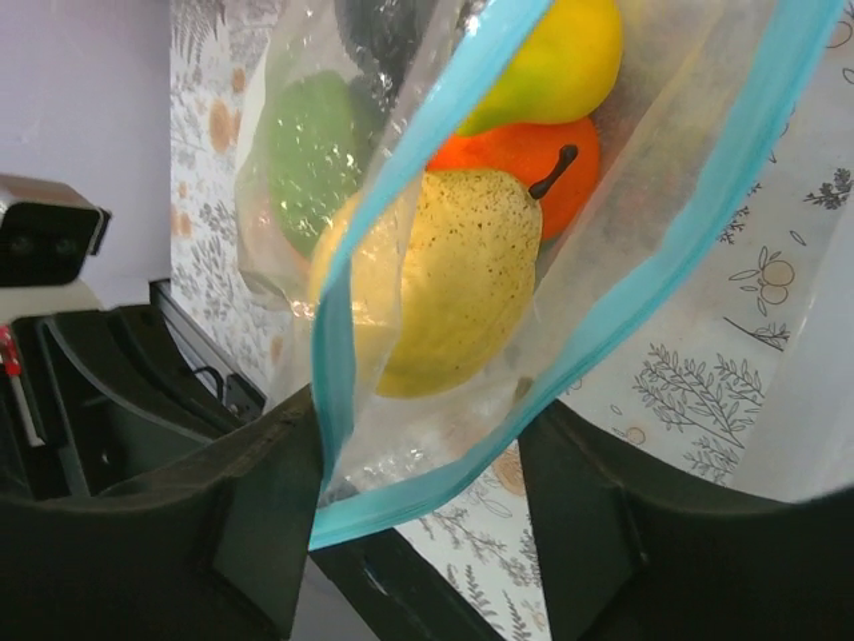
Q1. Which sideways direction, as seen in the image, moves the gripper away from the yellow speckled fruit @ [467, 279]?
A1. Left.

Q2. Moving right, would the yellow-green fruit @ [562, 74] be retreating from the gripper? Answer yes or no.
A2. Yes.

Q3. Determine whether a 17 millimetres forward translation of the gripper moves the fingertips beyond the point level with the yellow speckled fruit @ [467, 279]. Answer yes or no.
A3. No.

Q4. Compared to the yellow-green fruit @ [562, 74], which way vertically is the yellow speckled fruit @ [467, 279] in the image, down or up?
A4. Down.

